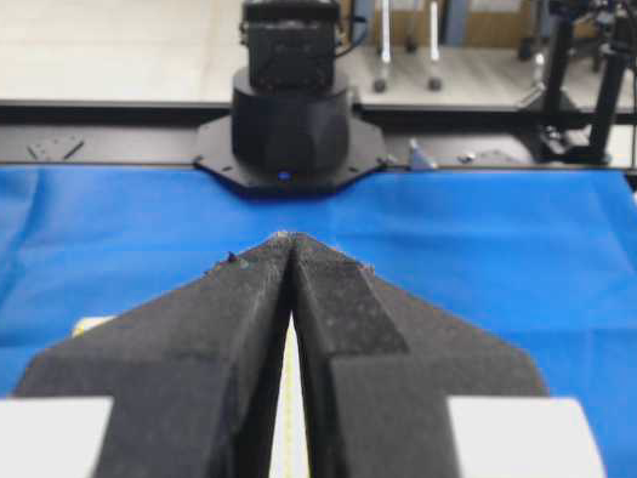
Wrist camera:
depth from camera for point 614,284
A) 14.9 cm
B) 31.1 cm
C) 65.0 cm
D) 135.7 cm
C
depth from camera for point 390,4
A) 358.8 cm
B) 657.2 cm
A
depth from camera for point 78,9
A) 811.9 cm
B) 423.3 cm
B
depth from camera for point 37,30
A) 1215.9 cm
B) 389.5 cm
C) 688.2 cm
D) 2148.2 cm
B
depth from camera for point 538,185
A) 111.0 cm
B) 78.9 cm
B
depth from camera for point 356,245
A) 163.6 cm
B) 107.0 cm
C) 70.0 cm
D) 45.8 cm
C
